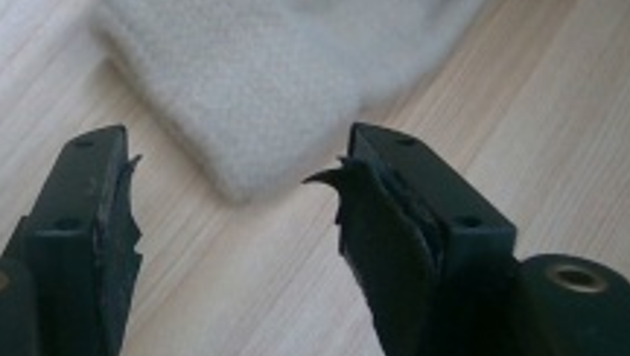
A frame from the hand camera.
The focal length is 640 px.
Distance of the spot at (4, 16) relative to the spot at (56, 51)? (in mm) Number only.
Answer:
20
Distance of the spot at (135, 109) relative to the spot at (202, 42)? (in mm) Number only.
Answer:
30
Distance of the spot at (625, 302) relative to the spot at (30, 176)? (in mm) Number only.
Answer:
149
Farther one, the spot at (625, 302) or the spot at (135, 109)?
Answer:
spot at (135, 109)
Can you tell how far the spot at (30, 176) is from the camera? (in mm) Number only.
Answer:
171
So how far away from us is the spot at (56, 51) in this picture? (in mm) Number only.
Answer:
185
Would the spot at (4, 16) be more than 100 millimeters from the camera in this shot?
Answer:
yes
